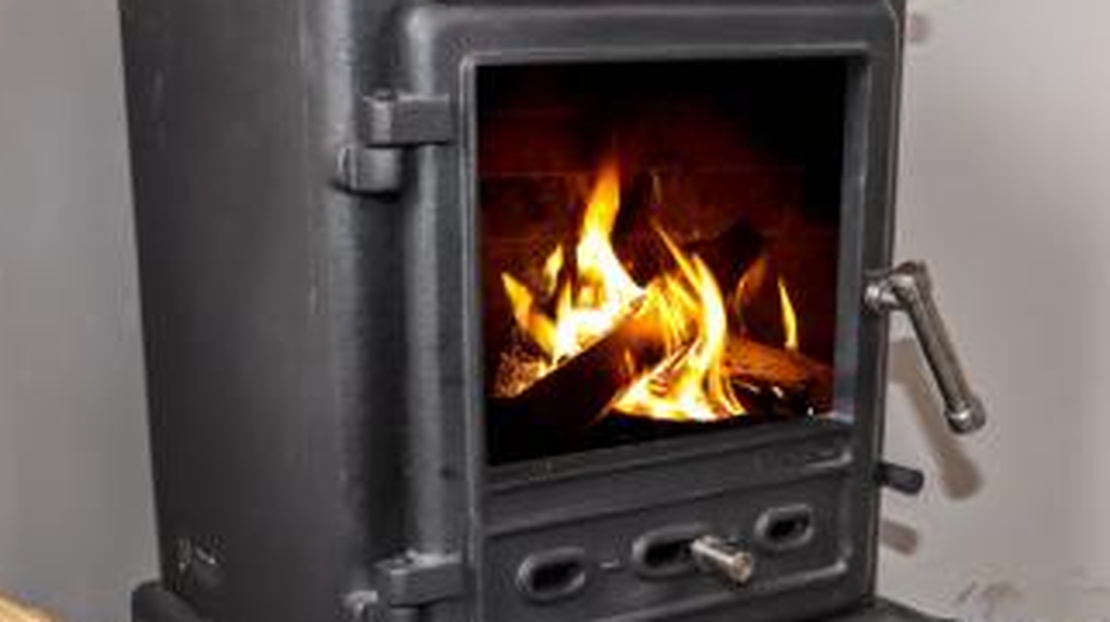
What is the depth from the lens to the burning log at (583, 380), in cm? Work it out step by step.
Opposite edges: (493, 447), (658, 355)
Real size parallel to the image plane ≈ 14.9 cm
Size in the image = √((658 − 493)² + (447 − 355)²) = 189 px
Focal length ≈ 1880 px
Depth = focal length × real size / size in the image = 1880 × 14.9 / 189 = 148.2 cm
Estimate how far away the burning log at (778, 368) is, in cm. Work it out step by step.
Opposite edges: (726, 356), (830, 386)
Real size parallel to the image plane ≈ 9.1 cm
Size in the image = √((830 − 726)² + (386 − 356)²) = 108 px
Depth = focal length × real size / size in the image = 1880 × 9.1 / 108 = 158.4 cm
